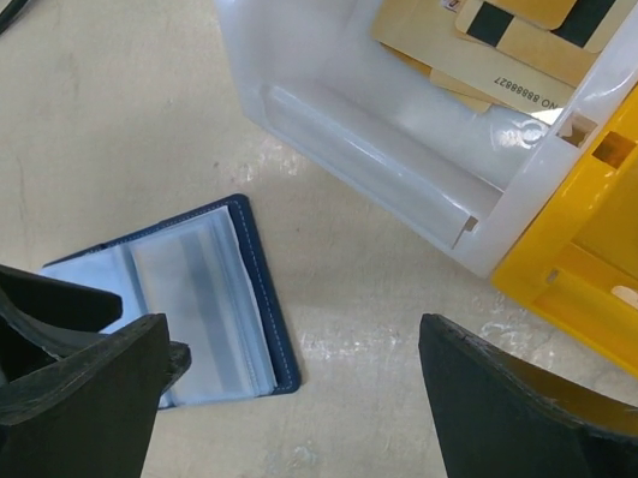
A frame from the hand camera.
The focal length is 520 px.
Input: In this picture, how far from the camera is the spot at (x=120, y=434)? Tell me briefly.
Output: 4.2 inches.
Input: In this picture, how far from the camera is the spot at (x=565, y=175)? Tell me briefly.
Output: 5.1 inches.
Input: In this picture, how far from the camera is the spot at (x=67, y=155)? Tell me briefly.
Output: 12.3 inches.
Input: In this picture, how far from the camera is the spot at (x=363, y=449)? Tell me briefly.
Output: 10.0 inches.
Input: In this picture, how far from the camera is the spot at (x=437, y=157)? Tell me briefly.
Output: 8.2 inches.
